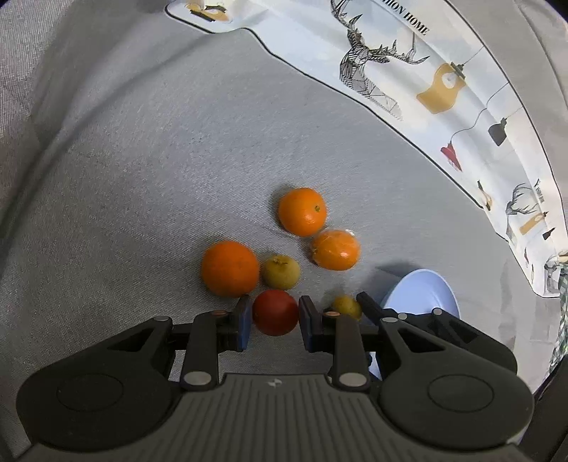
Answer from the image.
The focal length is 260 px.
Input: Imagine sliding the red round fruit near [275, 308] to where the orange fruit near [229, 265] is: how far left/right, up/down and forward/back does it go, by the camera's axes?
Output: 2.9 cm left; 2.2 cm up; 2.0 cm forward
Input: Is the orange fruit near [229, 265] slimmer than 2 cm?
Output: nope
